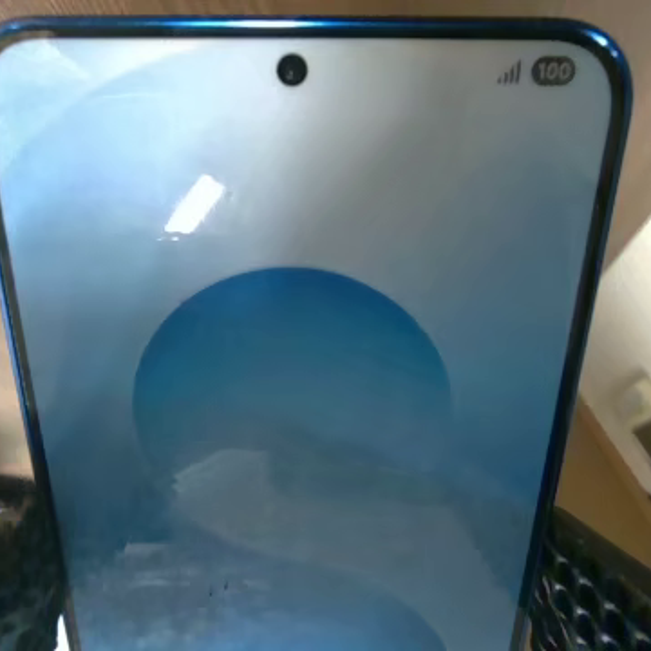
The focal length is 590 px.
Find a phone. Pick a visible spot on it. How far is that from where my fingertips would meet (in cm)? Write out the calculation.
Where the fingertips would meet: at (300, 534), depth: about 9.5 cm
Phone: at (299, 196), depth: about 7.2 cm
Forward = object depth - fingertip depth = 7.2 - 9.5 = -2.3 cm
Right of the fingertips: about 0.0 cm
Down from the fingertips: about -5.0 cm
Straight-line distance = sqrt(forward^2 + right^2 + down^2) = sqrt((-2.3)^2 + 0.0^2 + (-5.0)^2) = 5.5 cm
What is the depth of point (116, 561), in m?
0.090
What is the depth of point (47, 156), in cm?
7.0
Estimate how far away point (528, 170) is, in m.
0.070
